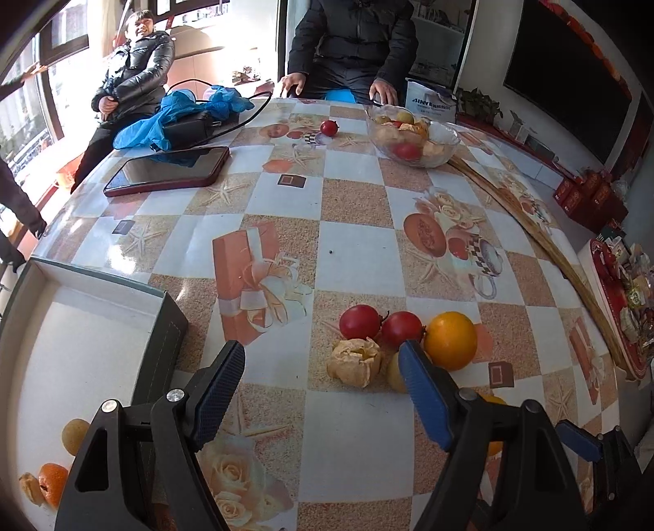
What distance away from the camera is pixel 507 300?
173 mm

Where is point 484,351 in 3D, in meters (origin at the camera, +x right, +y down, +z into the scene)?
(0.116, 0.052, 0.147)

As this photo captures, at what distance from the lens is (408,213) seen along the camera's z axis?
8.59 inches

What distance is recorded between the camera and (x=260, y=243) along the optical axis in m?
0.182

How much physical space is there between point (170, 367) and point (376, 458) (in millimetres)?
126

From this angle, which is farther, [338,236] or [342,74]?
[342,74]

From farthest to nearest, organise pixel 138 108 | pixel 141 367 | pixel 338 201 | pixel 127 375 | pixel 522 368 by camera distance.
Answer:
pixel 138 108 > pixel 338 201 > pixel 522 368 > pixel 127 375 > pixel 141 367

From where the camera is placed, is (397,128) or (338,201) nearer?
(338,201)

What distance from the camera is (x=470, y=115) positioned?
4.652 ft

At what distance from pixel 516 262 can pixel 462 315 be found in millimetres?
142

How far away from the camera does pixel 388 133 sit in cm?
24.3

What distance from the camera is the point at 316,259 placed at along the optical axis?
17.9cm

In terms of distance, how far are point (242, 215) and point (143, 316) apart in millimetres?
112

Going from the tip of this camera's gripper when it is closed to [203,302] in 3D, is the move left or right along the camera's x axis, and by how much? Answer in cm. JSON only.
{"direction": "left", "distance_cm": 7.7}

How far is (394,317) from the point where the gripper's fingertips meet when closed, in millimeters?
45

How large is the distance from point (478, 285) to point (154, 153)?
1.300ft

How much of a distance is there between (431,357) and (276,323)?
0.305 feet

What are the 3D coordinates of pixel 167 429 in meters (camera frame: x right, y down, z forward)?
(-0.044, 0.043, 0.053)

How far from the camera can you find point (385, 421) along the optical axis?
12.1cm

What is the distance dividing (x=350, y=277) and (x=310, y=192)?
9.8cm

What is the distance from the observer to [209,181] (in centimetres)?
22.0

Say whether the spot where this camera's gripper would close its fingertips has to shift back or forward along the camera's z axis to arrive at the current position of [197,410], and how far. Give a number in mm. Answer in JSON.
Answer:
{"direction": "back", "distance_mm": 66}

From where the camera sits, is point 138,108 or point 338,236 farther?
point 138,108

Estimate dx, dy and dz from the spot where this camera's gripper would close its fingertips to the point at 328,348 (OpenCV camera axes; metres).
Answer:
(0.004, 0.006, 0.012)

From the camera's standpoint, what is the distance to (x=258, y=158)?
0.826 feet

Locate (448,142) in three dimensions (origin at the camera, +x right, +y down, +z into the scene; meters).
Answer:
(0.149, -0.161, 0.237)

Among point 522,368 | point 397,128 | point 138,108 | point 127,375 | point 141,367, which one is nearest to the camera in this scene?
point 141,367
